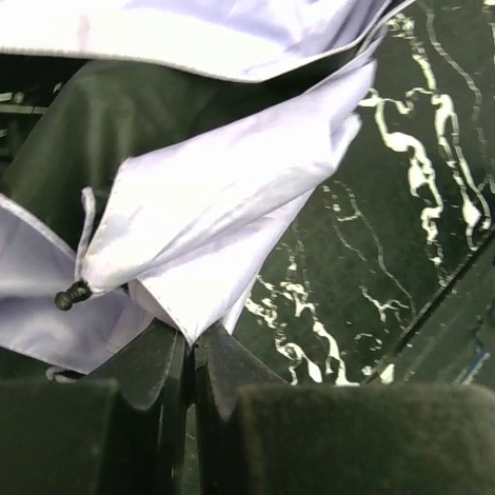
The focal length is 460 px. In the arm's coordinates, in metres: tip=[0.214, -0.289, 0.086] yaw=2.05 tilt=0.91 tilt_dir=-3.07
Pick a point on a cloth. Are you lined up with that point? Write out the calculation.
Cloth: pixel (131, 141)
Where the gripper would land if it went straight down: (123, 275)
Error right in the image ≈ -0.025 m
Error up in the image ≈ 0.048 m
Image right, in the arm's axes = (cos(yaw), sin(yaw)) = (cos(2.05), sin(2.05)) = (-0.461, 0.887)
Image up, in the arm's axes = (-sin(yaw), cos(yaw)) = (-0.887, -0.461)
Move = error right * image right + error up * image up = -0.025 * (-0.461, 0.887) + 0.048 * (-0.887, -0.461) = (-0.031, -0.044) m
Goal = tip + move = (0.214, -0.289) + (-0.031, -0.044) = (0.183, -0.333) m
Length of the move = sqrt((-0.031)^2 + (-0.044)^2) = 0.054 m
Lined up (within 0.02 m)? 0.054 >= 0.02, so no
